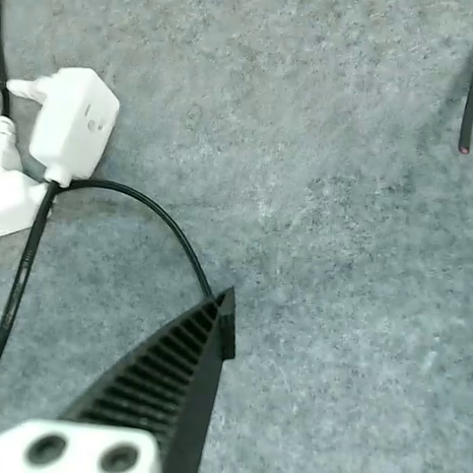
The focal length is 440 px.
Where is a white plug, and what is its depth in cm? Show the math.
Position in the image: (76, 118)
Edges: (56, 73), (90, 175)
Size in pixels = sqrt((90 - 56)^2 + (175 - 73)^2) = 108 px
Actual size: about 5.0 cm
Distance = focal length * actual size / size in pixels = 440 * 5.0 / 108 = 20.4 cm
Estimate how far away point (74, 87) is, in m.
0.208
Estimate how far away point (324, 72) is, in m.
0.211
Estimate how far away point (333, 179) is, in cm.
19.7
